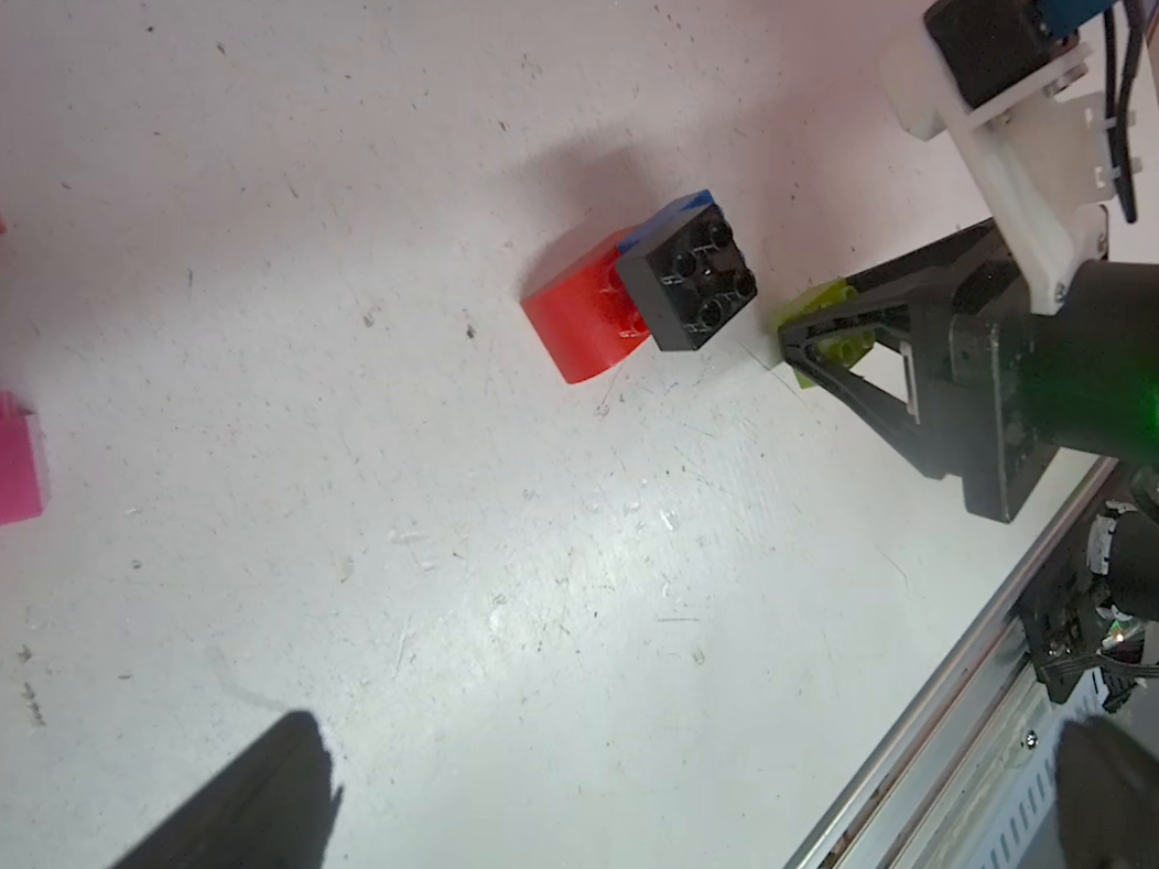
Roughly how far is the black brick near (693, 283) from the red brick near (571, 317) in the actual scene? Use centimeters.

~5 centimeters

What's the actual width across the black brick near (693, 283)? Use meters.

Probably around 0.04 meters.

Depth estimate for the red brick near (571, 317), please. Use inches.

Its depth is about 10 inches.

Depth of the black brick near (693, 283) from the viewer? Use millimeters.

222 millimeters, roughly.

